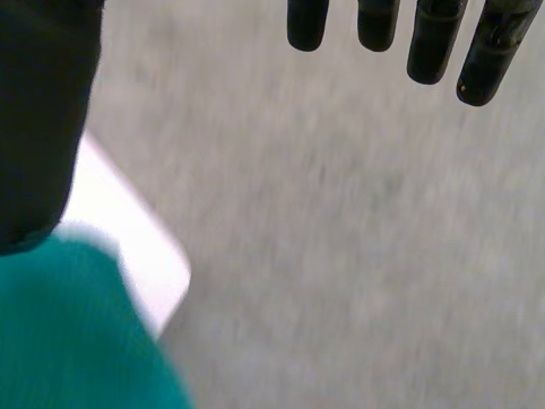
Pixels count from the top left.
Query: How far does the surface at (444, 375) sit from the surface at (250, 92), in inches?
Result: 18 inches
Query: Please tell me the depth of the blurred grey floor located at (408, 277) as seen from the camera. [inches]
Result: 23 inches
Query: The surface at (300, 380) is less than 11 inches from camera, true?
Result: no
Query: For this image, determine the depth of the surface at (444, 375). [inches]
Result: 24 inches
Query: dist the surface at (300, 380) to the blurred grey floor located at (408, 277), in inches?
Result: 8 inches
Query: For this image, is the surface at (511, 402) less than 30 inches away from the camera?
Result: yes
Query: How far does the surface at (494, 289) lie from the point of view of this shot, in inches?
Result: 22 inches
Query: Range to the surface at (259, 292), in inches?
Result: 24 inches
